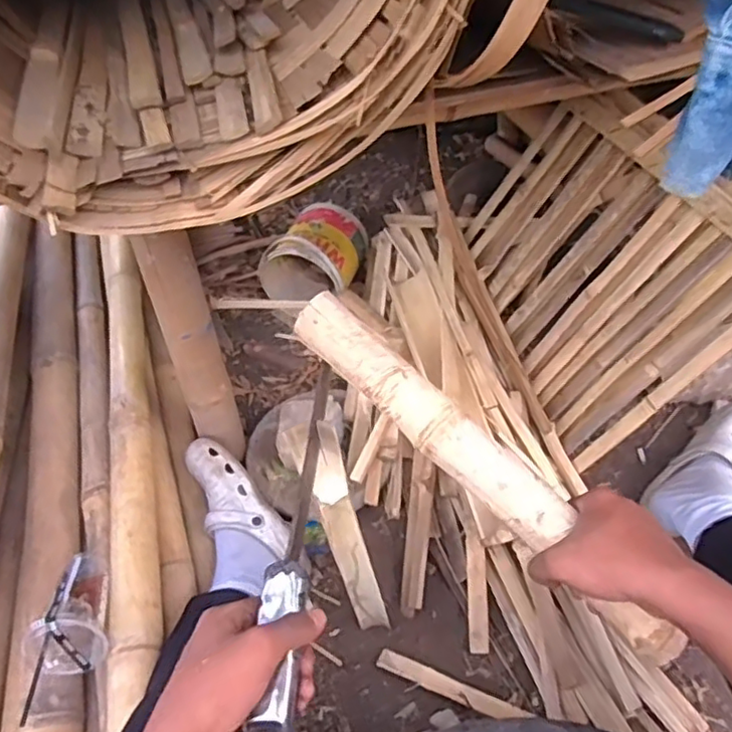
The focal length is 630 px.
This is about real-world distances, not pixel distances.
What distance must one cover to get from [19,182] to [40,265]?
80.1cm

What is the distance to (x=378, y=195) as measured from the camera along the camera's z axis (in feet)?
5.380

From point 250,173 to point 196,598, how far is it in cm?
58.7

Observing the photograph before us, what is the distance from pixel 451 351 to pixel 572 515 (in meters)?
0.532

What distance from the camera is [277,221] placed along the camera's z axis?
5.266ft

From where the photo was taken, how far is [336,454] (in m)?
0.592

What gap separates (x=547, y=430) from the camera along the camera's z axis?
99.2 centimetres

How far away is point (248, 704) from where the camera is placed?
38.1 centimetres

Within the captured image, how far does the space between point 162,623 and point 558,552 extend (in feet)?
1.788

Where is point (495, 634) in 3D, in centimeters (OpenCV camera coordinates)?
(18.3, 38.1, 89.8)

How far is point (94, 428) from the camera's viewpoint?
1.016 meters

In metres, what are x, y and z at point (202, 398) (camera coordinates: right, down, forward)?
(-0.245, 0.049, 0.951)

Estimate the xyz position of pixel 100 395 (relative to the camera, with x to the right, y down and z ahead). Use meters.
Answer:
(-0.451, 0.050, 1.075)

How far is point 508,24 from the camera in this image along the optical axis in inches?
18.20

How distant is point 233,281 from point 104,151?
2.842ft

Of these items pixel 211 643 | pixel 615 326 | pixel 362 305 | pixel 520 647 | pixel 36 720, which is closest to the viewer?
pixel 211 643

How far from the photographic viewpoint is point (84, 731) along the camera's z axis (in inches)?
29.49

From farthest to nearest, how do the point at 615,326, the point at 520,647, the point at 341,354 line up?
the point at 615,326 > the point at 520,647 > the point at 341,354

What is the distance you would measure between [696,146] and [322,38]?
0.386 metres

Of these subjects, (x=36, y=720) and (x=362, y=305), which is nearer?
(x=36, y=720)

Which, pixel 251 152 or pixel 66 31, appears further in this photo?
pixel 66 31

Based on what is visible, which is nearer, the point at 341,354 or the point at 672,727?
the point at 341,354

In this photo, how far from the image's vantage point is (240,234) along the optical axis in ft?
4.844
